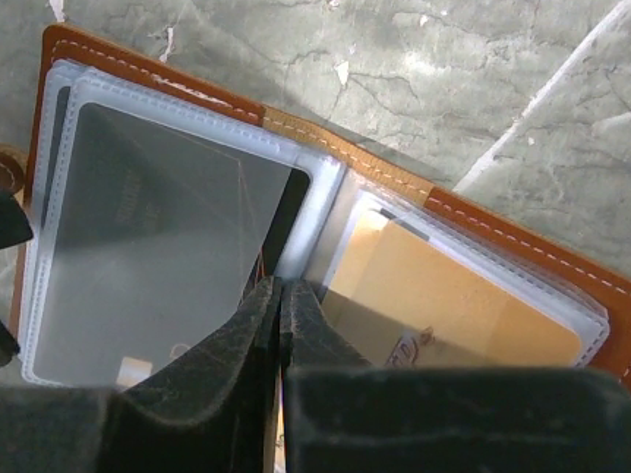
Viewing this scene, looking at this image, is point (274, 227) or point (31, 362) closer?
point (274, 227)

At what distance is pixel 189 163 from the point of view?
137 millimetres

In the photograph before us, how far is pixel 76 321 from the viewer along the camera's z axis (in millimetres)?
161

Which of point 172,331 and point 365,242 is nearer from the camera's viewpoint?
point 365,242

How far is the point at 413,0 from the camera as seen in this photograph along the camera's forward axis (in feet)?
0.387

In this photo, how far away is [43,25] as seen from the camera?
15.9 centimetres

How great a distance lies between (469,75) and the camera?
119mm

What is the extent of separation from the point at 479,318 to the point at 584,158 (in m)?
0.040

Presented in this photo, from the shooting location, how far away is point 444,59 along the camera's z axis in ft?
0.393

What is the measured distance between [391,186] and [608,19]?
53 mm

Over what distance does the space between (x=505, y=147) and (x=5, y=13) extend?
144 millimetres

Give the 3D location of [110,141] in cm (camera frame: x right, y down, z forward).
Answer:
(-4.9, -2.3, 13.7)

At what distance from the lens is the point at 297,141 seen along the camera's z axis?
13.4 centimetres

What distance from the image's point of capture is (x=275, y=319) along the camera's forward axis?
116 millimetres

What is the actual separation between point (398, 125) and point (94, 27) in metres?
0.088

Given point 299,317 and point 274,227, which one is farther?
point 274,227

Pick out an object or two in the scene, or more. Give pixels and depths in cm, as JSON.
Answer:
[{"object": "dark card", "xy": [164, 239], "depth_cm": 14.7}, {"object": "gold card", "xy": [457, 298], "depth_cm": 12.7}]

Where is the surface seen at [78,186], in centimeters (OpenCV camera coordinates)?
(-6.0, -1.3, 14.3)
